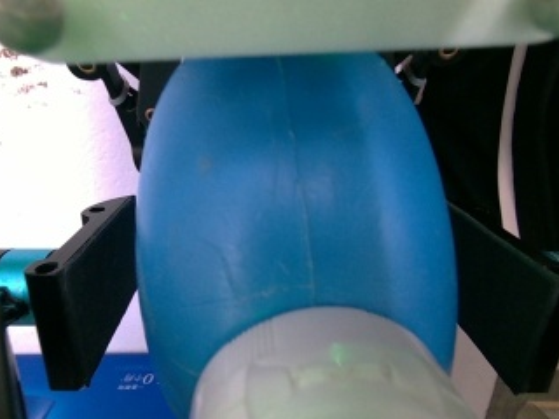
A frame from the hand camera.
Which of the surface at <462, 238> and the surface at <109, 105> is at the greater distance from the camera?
the surface at <109, 105>
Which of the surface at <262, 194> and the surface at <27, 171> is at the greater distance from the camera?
the surface at <27, 171>
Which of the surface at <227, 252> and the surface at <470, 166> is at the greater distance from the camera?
the surface at <470, 166>
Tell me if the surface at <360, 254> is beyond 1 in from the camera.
yes
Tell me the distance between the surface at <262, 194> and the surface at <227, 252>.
0.4 in
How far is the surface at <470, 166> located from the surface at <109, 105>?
12.9 in
